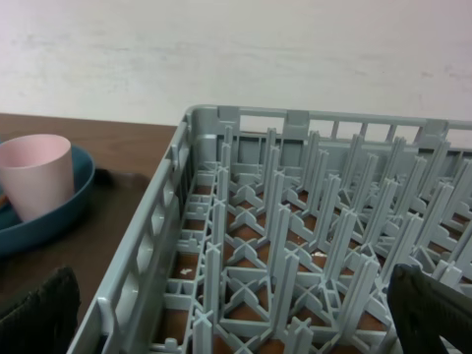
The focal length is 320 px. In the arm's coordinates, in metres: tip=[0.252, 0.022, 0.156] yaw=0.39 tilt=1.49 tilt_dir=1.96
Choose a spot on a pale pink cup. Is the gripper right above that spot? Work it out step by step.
Pale pink cup: pixel (29, 183)
Spot straight below the gripper: below the image
Error right in the image: about -0.193 m
Error up in the image: about 0.198 m
Image right, in the arm's axes = (cos(yaw), sin(yaw)) = (cos(0.39), sin(0.39)) = (0.925, 0.380)
Image up, in the arm's axes = (-sin(yaw), cos(yaw)) = (-0.380, 0.925)
Move = error right * image right + error up * image up = -0.193 * (0.925, 0.380) + 0.198 * (-0.380, 0.925) = (-0.254, 0.110) m
Target = tip + move = (0.252, 0.022) + (-0.254, 0.110) = (-0.002, 0.132) m
Distance to move = sqrt((-0.254)^2 + 0.110^2) = 0.277 m
Lined up (within 0.02 m)? 0.277 >= 0.02, so no
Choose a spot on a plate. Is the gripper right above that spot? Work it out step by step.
Plate: pixel (5, 236)
Spot straight below the gripper: below the image
Error right in the image: about -0.198 m
Error up in the image: about 0.153 m
Image right, in the arm's axes = (cos(yaw), sin(yaw)) = (cos(0.39), sin(0.39)) = (0.925, 0.380)
Image up, in the arm's axes = (-sin(yaw), cos(yaw)) = (-0.380, 0.925)
Move = error right * image right + error up * image up = -0.198 * (0.925, 0.380) + 0.153 * (-0.380, 0.925) = (-0.241, 0.066) m
Target = tip + move = (0.252, 0.022) + (-0.241, 0.066) = (0.011, 0.088) m
Distance to move = sqrt((-0.241)^2 + 0.066^2) = 0.250 m
Lined up (within 0.02 m)? 0.250 >= 0.02, so no
